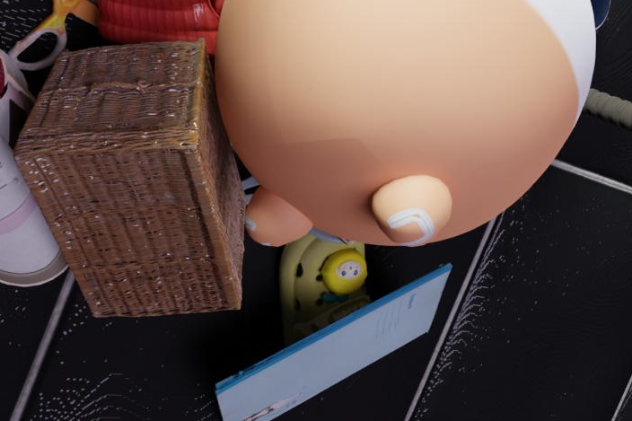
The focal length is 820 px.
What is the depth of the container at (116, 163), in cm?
59.8
